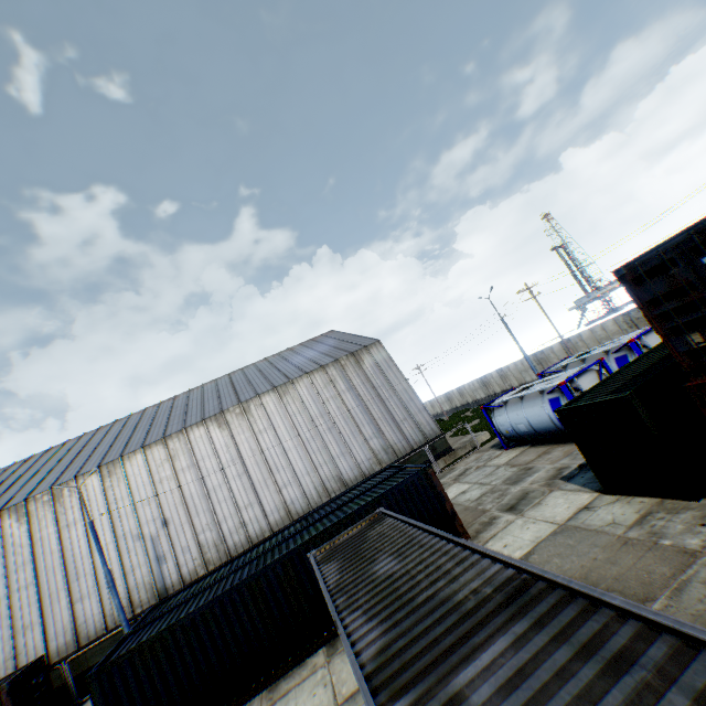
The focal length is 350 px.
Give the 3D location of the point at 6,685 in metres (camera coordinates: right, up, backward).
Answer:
(-14.76, -14.15, -15.02)

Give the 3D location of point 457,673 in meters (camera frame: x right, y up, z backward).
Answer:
(1.08, -3.33, -3.66)

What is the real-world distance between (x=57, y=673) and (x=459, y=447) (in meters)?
27.7

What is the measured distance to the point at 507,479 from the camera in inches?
672

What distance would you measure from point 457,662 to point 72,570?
2727 centimetres

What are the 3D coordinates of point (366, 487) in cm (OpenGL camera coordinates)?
(65, -632, -1666)

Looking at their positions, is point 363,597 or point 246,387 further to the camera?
point 246,387

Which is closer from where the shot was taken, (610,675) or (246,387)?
(610,675)

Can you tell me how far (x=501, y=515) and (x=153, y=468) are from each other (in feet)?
74.4

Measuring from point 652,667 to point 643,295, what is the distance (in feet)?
25.7

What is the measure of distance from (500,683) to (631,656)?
1.15 meters

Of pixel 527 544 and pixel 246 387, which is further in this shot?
pixel 246 387

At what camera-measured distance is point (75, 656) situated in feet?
64.4

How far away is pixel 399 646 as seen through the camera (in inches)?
177

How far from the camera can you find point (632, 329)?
2888 cm

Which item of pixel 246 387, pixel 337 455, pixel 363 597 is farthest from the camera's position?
pixel 246 387

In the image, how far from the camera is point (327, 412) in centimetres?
2798

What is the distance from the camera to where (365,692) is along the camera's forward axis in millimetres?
3873

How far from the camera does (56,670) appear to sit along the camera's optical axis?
1931 cm

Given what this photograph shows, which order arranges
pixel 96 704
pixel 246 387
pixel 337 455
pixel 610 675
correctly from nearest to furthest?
1. pixel 610 675
2. pixel 96 704
3. pixel 337 455
4. pixel 246 387

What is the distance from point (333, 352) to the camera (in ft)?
108

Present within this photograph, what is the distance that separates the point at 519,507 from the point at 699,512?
5.85 metres

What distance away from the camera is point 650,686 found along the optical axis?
2643mm
